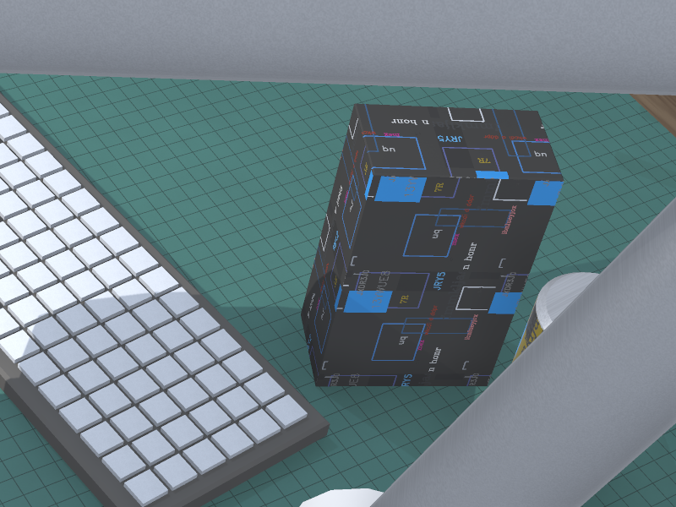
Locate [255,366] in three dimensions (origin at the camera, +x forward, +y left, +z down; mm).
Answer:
(961, 45, 62)

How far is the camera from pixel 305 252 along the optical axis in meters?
1.06

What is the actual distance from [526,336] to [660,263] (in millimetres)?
334

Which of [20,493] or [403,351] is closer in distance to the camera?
[20,493]

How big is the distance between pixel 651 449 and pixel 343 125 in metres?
0.31

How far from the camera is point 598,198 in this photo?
1148 mm

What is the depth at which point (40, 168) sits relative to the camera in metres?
1.04

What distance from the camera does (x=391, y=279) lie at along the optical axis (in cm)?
92.8

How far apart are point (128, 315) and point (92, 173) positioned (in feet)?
0.45

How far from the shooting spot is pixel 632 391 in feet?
1.94

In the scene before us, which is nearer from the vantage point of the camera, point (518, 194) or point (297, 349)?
point (518, 194)

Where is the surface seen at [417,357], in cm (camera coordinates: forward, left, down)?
(97.8, -4.5, 5.8)

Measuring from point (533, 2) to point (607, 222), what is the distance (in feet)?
2.10

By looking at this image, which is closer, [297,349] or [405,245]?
[405,245]

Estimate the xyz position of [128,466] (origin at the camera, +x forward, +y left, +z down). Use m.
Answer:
(0.895, 0.108, 0.109)

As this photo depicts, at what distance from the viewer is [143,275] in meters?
0.99

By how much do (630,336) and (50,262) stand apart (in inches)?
19.01

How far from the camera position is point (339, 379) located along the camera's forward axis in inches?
38.59

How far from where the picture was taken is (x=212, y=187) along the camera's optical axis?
42.70 inches

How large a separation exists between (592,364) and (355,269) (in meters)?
0.33

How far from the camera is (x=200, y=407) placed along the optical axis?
3.059ft
